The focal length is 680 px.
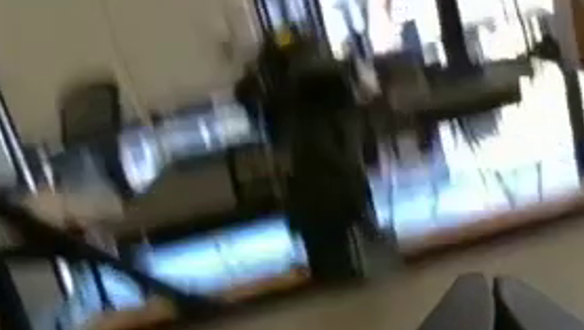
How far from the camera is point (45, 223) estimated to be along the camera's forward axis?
814 millimetres

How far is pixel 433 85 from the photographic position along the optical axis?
128.7cm

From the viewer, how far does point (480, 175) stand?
10.795 feet

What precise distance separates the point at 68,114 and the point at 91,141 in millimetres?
158

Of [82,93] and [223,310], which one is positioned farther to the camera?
[82,93]

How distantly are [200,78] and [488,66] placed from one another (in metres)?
2.38

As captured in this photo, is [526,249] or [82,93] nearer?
[526,249]

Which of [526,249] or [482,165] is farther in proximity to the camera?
[482,165]

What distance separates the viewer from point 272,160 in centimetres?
61.7

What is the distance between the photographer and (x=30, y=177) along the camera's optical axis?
3.58 meters

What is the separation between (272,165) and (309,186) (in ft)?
0.16

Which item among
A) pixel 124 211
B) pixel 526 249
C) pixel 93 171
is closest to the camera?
pixel 526 249

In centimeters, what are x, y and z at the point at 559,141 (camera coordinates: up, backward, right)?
(11.9, -325.3, 133.9)

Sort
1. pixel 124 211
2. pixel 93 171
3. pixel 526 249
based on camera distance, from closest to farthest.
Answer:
1. pixel 526 249
2. pixel 124 211
3. pixel 93 171

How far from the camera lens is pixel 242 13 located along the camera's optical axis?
350.3 centimetres

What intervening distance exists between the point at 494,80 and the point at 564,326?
1.19 m

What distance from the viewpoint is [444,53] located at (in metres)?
1.48

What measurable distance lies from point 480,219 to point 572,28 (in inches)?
69.73

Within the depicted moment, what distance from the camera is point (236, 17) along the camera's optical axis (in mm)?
3503

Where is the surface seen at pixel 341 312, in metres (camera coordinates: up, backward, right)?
(-0.168, -0.784, 0.058)

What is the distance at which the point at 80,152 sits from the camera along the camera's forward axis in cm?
322.6

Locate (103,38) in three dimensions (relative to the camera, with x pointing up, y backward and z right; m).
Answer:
(0.592, -3.497, -0.856)

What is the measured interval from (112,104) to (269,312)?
8.298 feet
